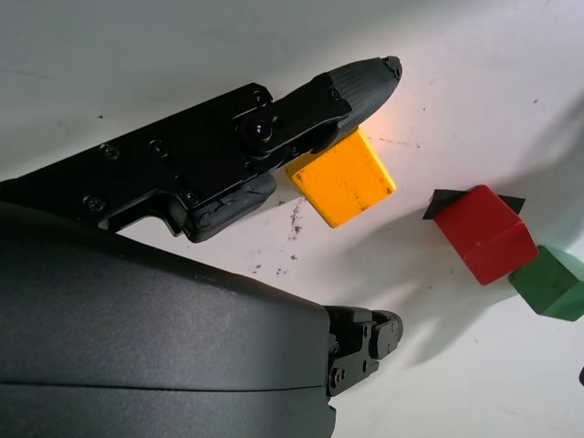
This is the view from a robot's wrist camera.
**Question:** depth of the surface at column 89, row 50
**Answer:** The depth is 18.8 cm.

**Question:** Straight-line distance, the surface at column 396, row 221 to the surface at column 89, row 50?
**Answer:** It's about 23.0 cm.

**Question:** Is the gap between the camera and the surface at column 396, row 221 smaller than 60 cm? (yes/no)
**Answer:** Yes.

